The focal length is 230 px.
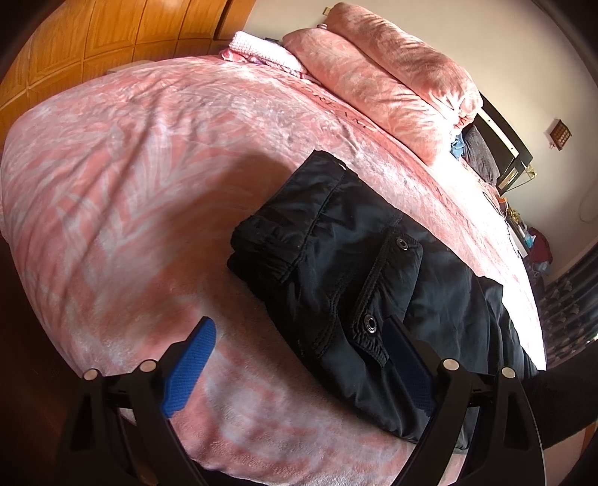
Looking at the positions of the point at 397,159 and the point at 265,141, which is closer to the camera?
the point at 265,141

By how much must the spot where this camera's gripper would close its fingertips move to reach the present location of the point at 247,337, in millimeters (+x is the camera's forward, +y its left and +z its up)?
(0, 31, -16)

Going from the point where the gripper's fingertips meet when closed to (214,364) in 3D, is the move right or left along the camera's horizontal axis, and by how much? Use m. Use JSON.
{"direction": "left", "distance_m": 0.047}

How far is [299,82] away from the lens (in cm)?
50.0

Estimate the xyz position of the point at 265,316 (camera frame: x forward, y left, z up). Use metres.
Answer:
(0.143, 0.022, -0.040)

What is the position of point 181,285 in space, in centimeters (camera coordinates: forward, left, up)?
(12.9, 7.3, -2.0)

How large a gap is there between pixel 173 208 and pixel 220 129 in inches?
5.40

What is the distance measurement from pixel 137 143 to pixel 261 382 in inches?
9.58

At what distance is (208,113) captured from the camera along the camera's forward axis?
9.62 inches

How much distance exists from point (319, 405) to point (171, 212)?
169 mm

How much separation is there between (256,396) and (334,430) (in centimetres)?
5.4

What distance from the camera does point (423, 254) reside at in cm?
18.3

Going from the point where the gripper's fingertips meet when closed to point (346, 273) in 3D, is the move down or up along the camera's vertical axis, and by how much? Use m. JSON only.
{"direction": "up", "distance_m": 0.022}

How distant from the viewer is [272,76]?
45.3 centimetres

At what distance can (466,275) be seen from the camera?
0.211 metres

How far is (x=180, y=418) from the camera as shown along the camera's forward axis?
8.6cm

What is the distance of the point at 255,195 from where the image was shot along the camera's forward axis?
0.650ft

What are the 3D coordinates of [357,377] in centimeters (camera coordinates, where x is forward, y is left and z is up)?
(10.8, -3.2, -6.7)

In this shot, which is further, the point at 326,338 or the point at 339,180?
the point at 339,180

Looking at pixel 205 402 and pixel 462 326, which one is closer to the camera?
pixel 205 402

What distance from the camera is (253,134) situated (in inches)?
9.94

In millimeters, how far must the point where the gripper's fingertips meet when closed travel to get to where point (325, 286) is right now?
23

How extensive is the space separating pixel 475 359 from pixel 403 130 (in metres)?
0.586

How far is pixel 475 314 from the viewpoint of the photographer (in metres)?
0.184

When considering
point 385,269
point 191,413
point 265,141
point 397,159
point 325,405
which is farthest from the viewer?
point 397,159

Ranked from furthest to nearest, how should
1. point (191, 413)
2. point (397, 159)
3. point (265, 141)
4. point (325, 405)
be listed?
point (397, 159) > point (265, 141) > point (325, 405) > point (191, 413)

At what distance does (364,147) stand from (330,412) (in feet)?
1.368
